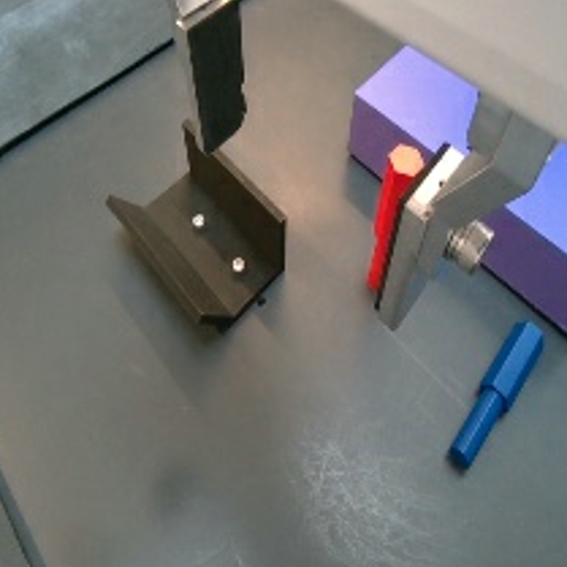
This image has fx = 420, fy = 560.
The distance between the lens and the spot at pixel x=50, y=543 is 26 cm.
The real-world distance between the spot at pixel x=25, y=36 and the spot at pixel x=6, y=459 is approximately 31 cm.
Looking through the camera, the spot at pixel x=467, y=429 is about 28 cm away.
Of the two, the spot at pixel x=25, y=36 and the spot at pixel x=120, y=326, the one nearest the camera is the spot at pixel x=120, y=326.
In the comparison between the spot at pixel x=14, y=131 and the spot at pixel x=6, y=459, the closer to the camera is the spot at pixel x=6, y=459.
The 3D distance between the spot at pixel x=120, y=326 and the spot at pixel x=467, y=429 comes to 26 cm.
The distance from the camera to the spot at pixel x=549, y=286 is 32 cm.
